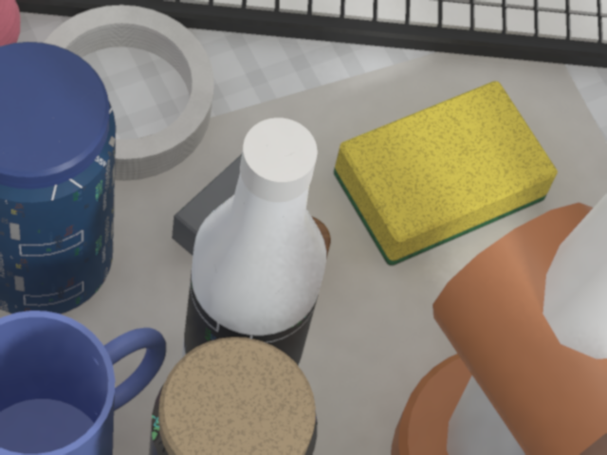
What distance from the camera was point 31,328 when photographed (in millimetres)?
793

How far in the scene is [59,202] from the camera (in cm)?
78.4

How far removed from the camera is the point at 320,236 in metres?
0.768

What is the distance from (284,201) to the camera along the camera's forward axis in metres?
0.697

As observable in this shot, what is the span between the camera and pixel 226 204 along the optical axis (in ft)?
2.455

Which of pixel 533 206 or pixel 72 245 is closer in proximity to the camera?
pixel 72 245

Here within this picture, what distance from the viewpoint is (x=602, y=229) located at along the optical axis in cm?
67.9

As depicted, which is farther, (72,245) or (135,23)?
(135,23)

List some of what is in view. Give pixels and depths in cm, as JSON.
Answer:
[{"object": "bottle", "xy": [260, 248], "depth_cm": 73.1}]

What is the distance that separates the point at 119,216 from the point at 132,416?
11.6 centimetres

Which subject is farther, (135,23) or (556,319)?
(135,23)

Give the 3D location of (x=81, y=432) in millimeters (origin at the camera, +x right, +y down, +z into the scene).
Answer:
(-112, 104, 863)

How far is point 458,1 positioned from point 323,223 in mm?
165

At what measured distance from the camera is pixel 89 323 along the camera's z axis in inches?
35.28

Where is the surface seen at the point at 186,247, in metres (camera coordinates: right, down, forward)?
(-0.063, 0.011, 0.918)

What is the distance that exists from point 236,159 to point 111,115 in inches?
5.13

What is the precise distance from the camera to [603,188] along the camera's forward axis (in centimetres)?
96.9

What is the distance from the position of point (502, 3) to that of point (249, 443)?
1.264ft
